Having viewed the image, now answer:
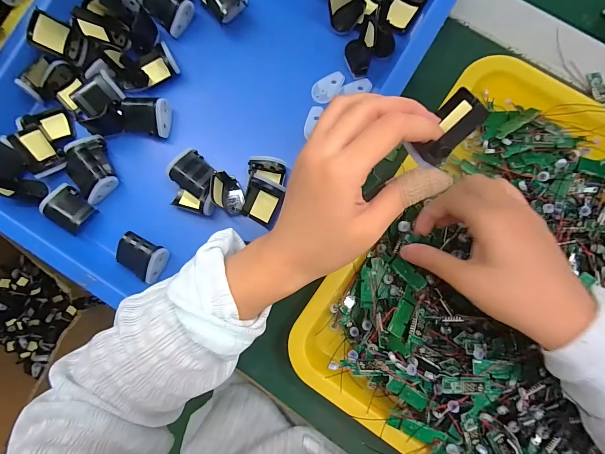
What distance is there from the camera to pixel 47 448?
188mm

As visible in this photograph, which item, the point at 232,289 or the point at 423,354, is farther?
the point at 423,354

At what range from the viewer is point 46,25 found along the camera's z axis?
29.3 cm

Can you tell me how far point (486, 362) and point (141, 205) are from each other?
330 mm

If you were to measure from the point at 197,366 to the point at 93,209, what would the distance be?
7.60 inches

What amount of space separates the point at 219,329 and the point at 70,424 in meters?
0.120

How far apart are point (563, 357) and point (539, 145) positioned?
18.6 cm

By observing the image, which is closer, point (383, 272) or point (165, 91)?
point (383, 272)

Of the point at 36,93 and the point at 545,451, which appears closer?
the point at 545,451

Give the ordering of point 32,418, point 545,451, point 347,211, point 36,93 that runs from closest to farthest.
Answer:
1. point 347,211
2. point 32,418
3. point 545,451
4. point 36,93

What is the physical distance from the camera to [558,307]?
192mm

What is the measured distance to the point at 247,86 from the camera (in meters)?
0.354

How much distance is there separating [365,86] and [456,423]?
0.977 ft

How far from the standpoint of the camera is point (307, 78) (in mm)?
364

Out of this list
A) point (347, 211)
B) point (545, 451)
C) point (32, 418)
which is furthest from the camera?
point (545, 451)

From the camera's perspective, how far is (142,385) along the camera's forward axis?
0.710ft

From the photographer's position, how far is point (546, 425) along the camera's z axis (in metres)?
0.256

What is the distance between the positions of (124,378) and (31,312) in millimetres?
947

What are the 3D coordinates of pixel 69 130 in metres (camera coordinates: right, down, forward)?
(-0.234, -0.096, 0.320)

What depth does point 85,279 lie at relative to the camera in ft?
0.893

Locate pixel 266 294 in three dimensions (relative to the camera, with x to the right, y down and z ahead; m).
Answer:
(-0.024, 0.043, 0.211)

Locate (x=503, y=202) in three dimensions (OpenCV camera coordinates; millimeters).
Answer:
(130, -16, 224)

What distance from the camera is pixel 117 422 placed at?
211mm
